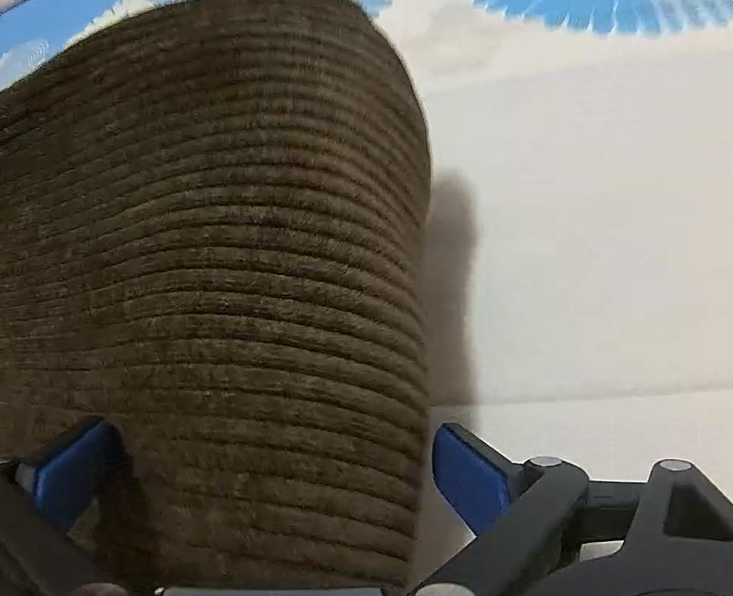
1. From the camera, how far is the spot at pixel (316, 238)?
0.141 m
2. How much is the distance from the spot at pixel (474, 39) to the spot at pixel (406, 302)?
0.252 m
3. Of the spot at pixel (518, 320) and the spot at pixel (474, 39), which sits deeper in the scene?
the spot at pixel (474, 39)
4. dist the spot at pixel (518, 320) to the spot at pixel (316, 238)?
0.116 m
5. Find how much deeper the spot at pixel (406, 302) is than the spot at pixel (554, 517) in this image.
0.067 m
